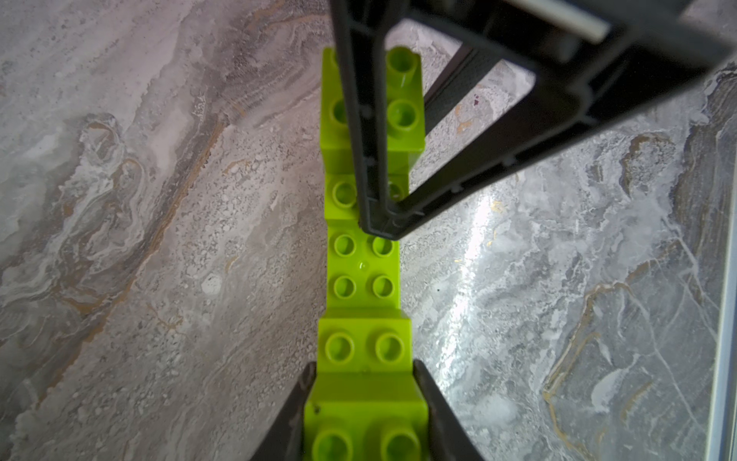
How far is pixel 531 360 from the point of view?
154mm

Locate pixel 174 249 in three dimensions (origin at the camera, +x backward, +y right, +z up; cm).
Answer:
(-14.1, -10.4, -1.2)

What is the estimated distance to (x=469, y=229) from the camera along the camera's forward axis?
159 millimetres

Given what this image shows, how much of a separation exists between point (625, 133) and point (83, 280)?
0.34m

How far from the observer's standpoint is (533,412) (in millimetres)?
150

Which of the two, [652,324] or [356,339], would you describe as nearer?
[356,339]

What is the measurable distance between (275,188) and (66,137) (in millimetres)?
116

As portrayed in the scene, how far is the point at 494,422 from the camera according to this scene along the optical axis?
5.80 inches

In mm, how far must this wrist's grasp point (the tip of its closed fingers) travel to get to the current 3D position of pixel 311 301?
59

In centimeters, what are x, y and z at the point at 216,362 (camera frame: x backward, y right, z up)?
(-13.7, -7.9, -6.7)

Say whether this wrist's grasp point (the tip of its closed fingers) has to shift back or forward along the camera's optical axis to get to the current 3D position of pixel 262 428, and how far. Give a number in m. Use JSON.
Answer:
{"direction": "forward", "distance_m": 0.040}

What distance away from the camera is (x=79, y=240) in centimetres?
13.7

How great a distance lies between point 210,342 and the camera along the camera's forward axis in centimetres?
13.8

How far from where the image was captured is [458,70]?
99 millimetres

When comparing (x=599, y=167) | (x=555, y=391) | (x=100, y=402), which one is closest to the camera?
(x=100, y=402)

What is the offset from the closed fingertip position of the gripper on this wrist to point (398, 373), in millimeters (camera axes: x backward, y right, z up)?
(14, 10, 7)

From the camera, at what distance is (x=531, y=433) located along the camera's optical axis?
0.15m

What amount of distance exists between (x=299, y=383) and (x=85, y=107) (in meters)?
0.19

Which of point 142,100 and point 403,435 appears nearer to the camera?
point 403,435

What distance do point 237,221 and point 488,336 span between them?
158mm

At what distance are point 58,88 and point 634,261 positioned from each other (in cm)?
36.0

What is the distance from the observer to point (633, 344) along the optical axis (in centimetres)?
16.1

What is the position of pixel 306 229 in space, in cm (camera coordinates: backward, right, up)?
(-14.9, -3.4, -0.2)

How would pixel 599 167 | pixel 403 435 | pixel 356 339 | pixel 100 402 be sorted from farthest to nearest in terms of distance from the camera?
pixel 599 167 → pixel 100 402 → pixel 356 339 → pixel 403 435

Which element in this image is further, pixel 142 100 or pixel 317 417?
pixel 142 100

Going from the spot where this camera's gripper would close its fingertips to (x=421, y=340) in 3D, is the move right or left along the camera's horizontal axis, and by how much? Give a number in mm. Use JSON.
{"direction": "right", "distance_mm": 32}

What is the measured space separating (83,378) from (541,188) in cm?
27.5
